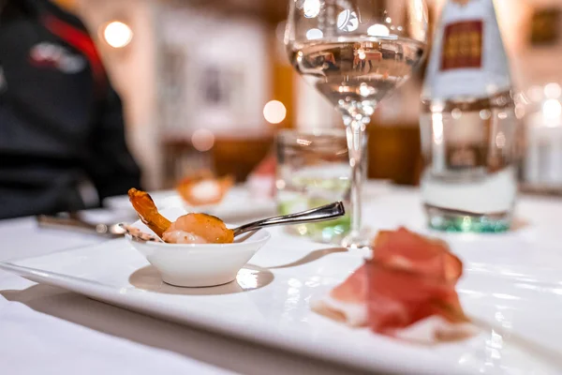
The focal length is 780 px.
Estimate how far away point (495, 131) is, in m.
0.635
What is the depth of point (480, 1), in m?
0.627
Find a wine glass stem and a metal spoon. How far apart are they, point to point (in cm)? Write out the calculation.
Wine glass stem: pixel (356, 172), depth ≈ 53.8 cm
Metal spoon: pixel (260, 224), depth ≈ 44.7 cm
Gap across the image ≈ 7.2 cm
Depth gap = 53.8 − 44.7 = 9.1 cm
Distance = √(gap across the image² + depth gap²) = √(7.2² + 9.1²) = 11.6 cm
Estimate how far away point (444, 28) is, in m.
0.639
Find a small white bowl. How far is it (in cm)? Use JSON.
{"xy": [199, 256], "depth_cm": 39.4}
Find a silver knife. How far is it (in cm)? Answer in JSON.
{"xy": [79, 225], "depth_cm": 59.2}
